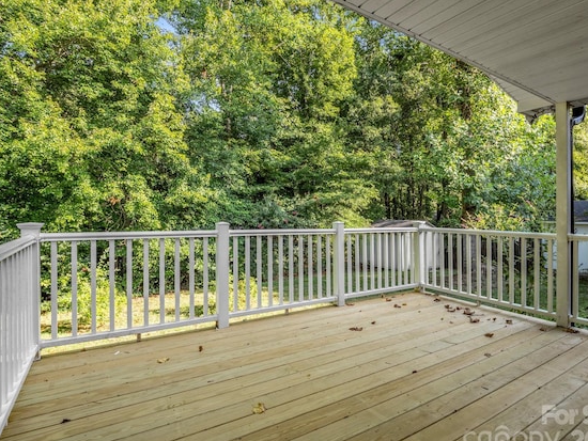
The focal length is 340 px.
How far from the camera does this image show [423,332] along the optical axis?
3211 mm

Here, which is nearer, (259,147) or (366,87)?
(259,147)

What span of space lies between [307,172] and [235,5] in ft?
15.3

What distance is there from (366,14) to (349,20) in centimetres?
957

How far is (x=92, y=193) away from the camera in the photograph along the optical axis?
20.0ft

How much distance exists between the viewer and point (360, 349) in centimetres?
284

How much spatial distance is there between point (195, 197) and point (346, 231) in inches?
150

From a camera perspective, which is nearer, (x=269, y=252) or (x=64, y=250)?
(x=269, y=252)

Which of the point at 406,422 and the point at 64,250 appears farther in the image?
the point at 64,250

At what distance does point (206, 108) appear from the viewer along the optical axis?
7.59 meters

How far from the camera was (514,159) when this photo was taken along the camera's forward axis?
288 inches

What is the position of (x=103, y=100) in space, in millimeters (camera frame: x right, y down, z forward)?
(-3540, -2237, 6525)

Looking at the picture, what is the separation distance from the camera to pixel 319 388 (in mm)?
2218

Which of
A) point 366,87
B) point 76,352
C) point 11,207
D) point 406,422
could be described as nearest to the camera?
point 406,422

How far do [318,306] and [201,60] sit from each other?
243 inches

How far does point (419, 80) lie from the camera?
10039 millimetres

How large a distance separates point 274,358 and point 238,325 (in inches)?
37.0

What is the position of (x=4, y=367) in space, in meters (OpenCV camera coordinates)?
(-1.53, 0.78, 1.93)

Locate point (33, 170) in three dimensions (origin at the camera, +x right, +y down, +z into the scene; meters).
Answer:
(-4.17, -0.82, 5.72)

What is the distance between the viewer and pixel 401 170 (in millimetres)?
10131

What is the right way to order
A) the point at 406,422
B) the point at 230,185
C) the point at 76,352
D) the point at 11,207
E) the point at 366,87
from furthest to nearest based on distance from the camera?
the point at 366,87 → the point at 230,185 → the point at 11,207 → the point at 76,352 → the point at 406,422

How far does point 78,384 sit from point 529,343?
11.5 ft

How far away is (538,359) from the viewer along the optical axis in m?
2.60
